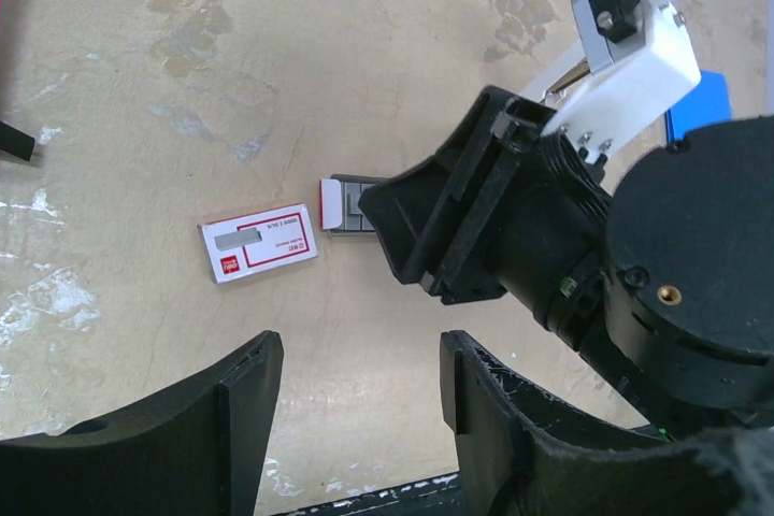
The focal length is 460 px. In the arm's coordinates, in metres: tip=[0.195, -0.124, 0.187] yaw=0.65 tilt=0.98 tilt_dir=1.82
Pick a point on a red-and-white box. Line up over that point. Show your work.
Red-and-white box: pixel (255, 242)
Going straight down, the gripper lands at: (238, 309)
Gap right in the image ≈ 0.006 m
Gap up in the image ≈ 0.042 m
Image right, in the arm's axes = (cos(yaw), sin(yaw)) = (cos(0.65), sin(0.65)) = (0.796, 0.605)
Image up, in the arm's axes = (-sin(yaw), cos(yaw)) = (-0.605, 0.796)
Move = gap right × image right + gap up × image up = 0.006 × (0.796, 0.605) + 0.042 × (-0.605, 0.796) = (-0.021, 0.037) m
Goal = tip + move = (0.195, -0.124) + (-0.021, 0.037) = (0.174, -0.087) m
Length of the move = √((-0.021)² + 0.037²) = 0.043 m
Lined up before the move (within 0.02 m)? 0.043 ≥ 0.02, so no
